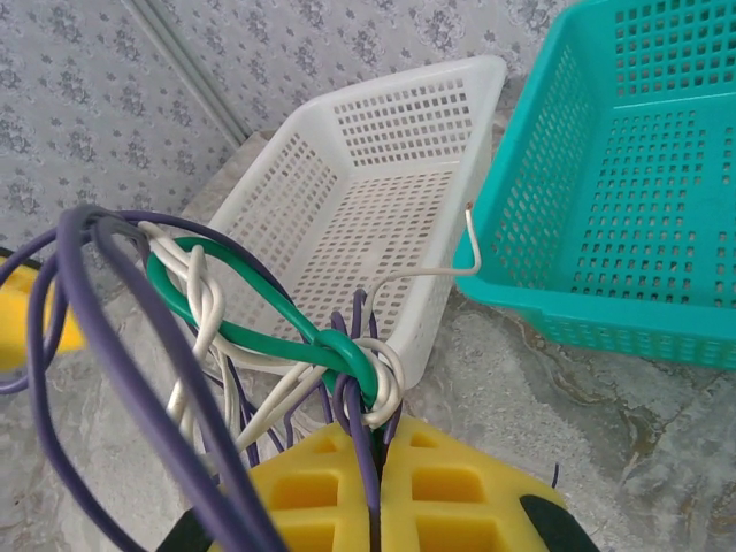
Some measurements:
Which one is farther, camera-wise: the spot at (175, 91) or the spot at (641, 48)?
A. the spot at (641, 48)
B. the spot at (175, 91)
B
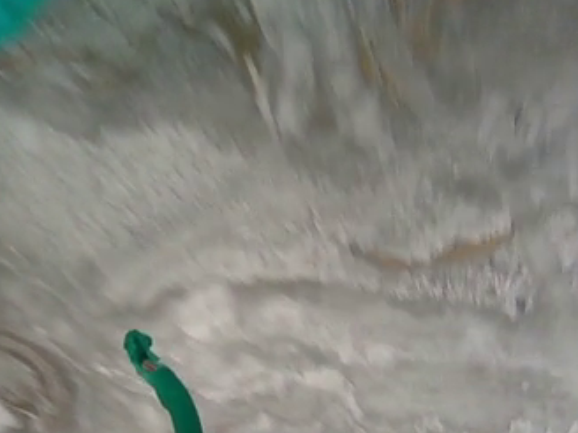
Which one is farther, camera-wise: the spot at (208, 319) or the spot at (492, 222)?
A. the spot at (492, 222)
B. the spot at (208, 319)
B
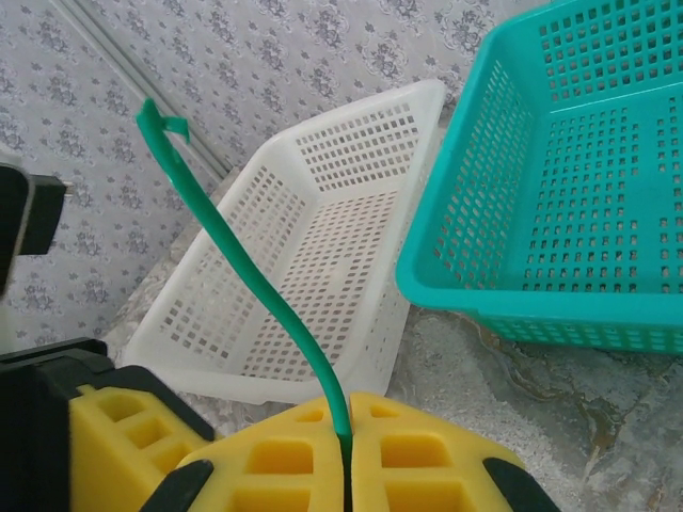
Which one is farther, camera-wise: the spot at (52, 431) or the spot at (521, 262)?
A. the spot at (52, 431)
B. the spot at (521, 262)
B
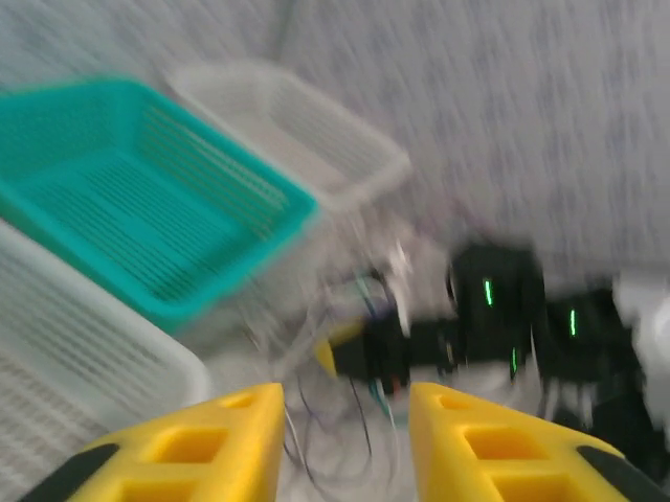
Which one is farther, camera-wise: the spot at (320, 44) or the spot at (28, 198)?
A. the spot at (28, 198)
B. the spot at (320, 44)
B
